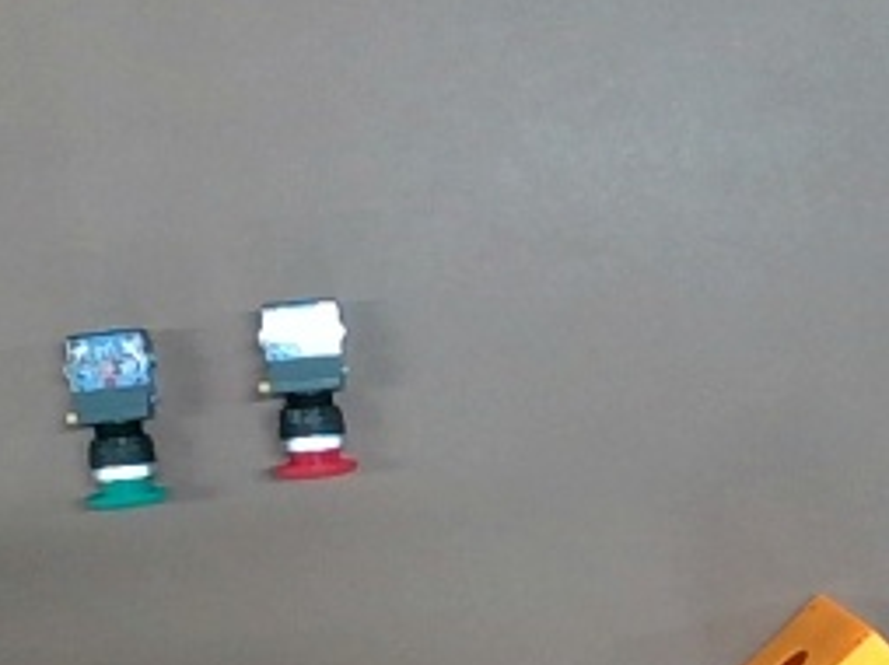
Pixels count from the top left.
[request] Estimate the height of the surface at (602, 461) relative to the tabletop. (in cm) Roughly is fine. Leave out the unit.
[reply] 0
